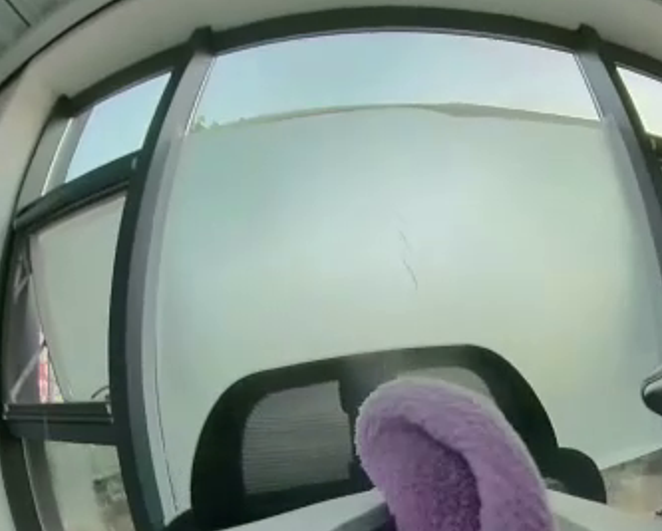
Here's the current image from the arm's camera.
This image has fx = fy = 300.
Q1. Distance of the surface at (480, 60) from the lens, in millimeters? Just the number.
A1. 1041

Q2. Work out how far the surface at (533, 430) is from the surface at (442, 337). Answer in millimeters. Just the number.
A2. 535

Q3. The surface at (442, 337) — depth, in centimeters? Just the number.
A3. 73.4

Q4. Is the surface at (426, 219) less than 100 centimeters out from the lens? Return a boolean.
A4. true

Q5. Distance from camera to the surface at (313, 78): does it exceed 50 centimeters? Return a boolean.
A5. true

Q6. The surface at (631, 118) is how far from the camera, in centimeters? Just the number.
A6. 70.3

